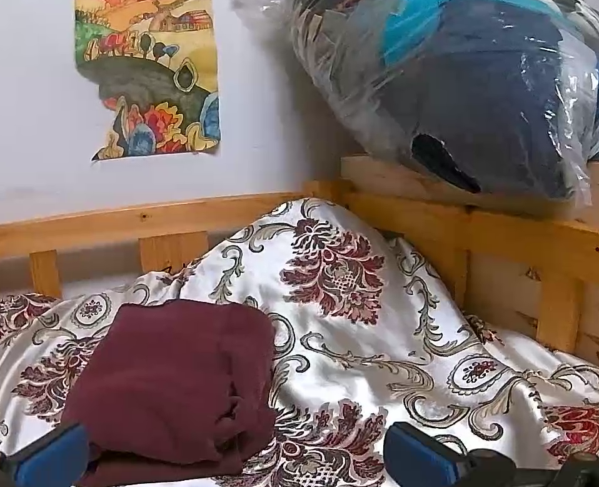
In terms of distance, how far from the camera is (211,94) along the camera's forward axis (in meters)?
0.83

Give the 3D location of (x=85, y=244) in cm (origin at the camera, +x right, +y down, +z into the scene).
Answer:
(-34.8, -0.6, 70.8)

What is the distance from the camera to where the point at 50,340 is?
0.57 metres

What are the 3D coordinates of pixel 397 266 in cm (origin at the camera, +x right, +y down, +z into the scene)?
(14.3, 3.0, 67.3)

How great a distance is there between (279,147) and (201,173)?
161 mm

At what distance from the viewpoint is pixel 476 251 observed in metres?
0.57

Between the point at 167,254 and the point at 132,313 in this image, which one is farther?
the point at 167,254

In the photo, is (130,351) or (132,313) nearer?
(130,351)

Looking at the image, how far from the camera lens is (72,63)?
2.363ft

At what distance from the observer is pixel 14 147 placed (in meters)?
0.70

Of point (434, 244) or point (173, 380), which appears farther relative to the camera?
point (434, 244)

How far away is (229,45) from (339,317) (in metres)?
0.56

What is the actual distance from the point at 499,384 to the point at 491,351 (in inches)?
4.27

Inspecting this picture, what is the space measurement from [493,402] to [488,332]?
0.18m

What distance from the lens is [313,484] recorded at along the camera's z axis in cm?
34.8

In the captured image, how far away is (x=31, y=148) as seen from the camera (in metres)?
0.71

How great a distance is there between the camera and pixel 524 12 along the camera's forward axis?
0.46 m

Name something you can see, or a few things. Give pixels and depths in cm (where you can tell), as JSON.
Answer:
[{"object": "wooden bed rail", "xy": [543, 230], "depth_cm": 47.3}, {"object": "clear plastic bag", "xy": [469, 80]}]
